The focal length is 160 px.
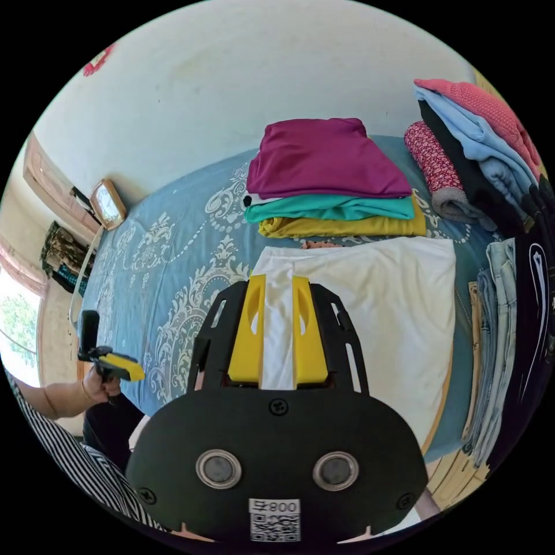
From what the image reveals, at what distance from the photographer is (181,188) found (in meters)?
0.611

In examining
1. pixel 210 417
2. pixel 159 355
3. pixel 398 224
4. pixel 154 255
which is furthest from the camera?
pixel 154 255

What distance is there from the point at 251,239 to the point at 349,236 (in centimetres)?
21.2

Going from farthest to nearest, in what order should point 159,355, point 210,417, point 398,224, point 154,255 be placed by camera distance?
point 154,255
point 159,355
point 398,224
point 210,417

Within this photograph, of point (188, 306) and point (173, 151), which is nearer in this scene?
point (188, 306)

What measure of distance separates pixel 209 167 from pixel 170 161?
0.797 feet

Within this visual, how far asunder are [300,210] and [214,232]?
264 millimetres

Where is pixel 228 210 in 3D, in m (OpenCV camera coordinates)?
(-0.140, -0.205, 0.434)

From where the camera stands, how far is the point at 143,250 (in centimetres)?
52.6

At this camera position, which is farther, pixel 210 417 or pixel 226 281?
pixel 226 281

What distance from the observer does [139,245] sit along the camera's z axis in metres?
0.556

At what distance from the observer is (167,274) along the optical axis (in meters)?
0.413

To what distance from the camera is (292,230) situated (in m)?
0.291

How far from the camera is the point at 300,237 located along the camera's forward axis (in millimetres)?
322

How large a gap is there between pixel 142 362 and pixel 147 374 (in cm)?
4.3

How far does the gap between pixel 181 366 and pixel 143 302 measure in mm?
273

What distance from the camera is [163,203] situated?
618 mm

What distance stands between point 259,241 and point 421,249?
317 millimetres

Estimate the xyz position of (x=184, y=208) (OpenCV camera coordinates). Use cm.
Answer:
(-35.2, -27.9, 52.5)

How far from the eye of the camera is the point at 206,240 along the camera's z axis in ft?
1.345

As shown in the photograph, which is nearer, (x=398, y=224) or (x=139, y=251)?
(x=398, y=224)

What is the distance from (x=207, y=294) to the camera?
33.9 cm

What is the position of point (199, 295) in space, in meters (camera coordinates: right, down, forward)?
(-0.176, 0.032, 0.345)
